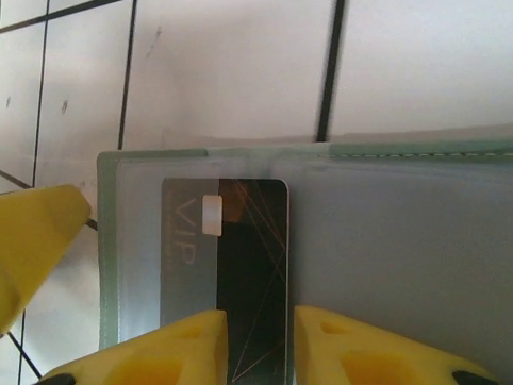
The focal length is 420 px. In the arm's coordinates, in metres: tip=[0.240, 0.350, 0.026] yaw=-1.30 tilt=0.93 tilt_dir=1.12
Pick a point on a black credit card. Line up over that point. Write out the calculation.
Black credit card: pixel (252, 267)
Going straight down, the gripper lands at: (290, 323)
Offset right in the image ~ -0.011 m
Offset up in the image ~ 0.012 m
Image right, in the arm's axes = (cos(yaw), sin(yaw)) = (cos(-1.30), sin(-1.30)) = (0.267, -0.964)
Image up, in the arm's axes = (-sin(yaw), cos(yaw)) = (0.964, 0.267)
Move = offset right * image right + offset up * image up = -0.011 * (0.267, -0.964) + 0.012 * (0.964, 0.267) = (0.009, 0.014) m
New position = tip + move = (0.240, 0.350) + (0.009, 0.014) = (0.249, 0.364) m
Distance to move = sqrt(0.009**2 + 0.014**2) = 0.017 m
Lined up already (within 0.02 m)? 0.017 < 0.02, so yes
